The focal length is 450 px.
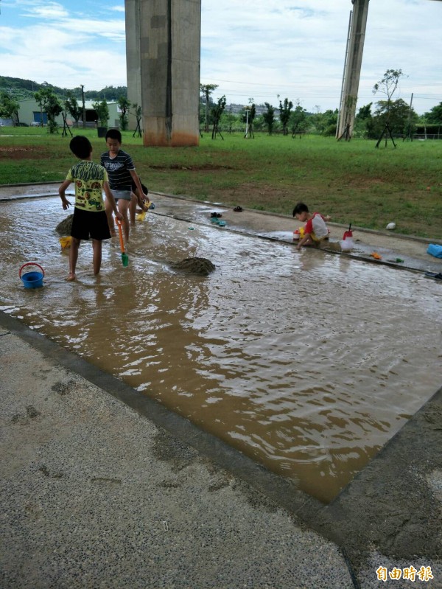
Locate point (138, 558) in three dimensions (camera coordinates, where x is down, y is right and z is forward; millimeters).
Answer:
(1048, -326, 1777)

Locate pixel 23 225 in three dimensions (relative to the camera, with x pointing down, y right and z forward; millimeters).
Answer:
(-1179, -3404, 7695)

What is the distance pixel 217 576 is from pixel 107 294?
352 cm

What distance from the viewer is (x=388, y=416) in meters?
2.92

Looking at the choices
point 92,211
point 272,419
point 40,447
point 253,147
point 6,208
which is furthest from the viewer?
point 253,147

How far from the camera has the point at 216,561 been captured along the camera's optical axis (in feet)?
5.82

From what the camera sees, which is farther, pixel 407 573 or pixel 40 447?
pixel 40 447

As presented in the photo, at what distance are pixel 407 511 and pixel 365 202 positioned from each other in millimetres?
10130

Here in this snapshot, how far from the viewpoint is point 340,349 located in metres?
3.80

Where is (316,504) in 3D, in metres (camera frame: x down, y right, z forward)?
(0.98, 0.45, 2.09)

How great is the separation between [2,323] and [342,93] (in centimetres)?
4515

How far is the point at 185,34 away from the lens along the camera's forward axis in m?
25.1

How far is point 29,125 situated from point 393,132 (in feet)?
171

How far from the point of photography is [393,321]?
4426mm

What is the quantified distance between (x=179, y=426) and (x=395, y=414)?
1.43 meters

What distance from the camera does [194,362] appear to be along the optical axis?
352 centimetres

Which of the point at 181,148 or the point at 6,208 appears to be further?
the point at 181,148

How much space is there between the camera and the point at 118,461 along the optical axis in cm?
229

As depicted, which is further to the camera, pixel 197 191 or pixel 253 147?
pixel 253 147

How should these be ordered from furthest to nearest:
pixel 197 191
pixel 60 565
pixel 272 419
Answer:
pixel 197 191
pixel 272 419
pixel 60 565

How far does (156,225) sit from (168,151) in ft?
55.3

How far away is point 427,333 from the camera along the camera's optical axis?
163 inches

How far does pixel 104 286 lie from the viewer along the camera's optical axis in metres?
5.07
